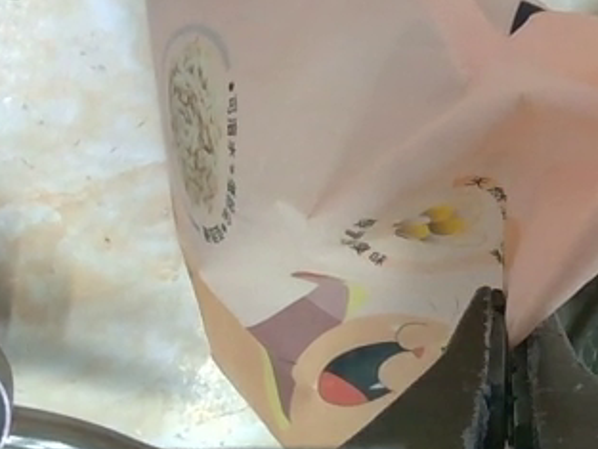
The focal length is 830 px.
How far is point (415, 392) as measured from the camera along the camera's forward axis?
9.7 cm

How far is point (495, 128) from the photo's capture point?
0.147m

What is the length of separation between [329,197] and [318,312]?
0.041 m

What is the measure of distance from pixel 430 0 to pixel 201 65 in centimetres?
6.5

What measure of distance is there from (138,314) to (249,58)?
0.156 meters

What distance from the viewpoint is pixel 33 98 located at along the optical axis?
10.25 inches

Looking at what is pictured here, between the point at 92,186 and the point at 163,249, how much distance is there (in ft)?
0.117

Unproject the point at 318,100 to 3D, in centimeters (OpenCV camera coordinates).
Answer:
(0.5, -2.6, 17.5)

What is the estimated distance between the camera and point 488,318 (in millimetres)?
124

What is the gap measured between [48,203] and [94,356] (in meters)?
0.072

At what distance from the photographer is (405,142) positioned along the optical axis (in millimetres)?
159

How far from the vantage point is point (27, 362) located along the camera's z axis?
1.062 feet

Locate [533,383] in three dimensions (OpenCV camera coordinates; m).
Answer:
(0.028, 0.019, 0.096)

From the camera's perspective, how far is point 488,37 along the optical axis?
150 mm

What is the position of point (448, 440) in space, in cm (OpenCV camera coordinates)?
(1.5, 2.2, 8.2)

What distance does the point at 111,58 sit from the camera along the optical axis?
0.257m

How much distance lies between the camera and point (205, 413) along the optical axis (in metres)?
0.368
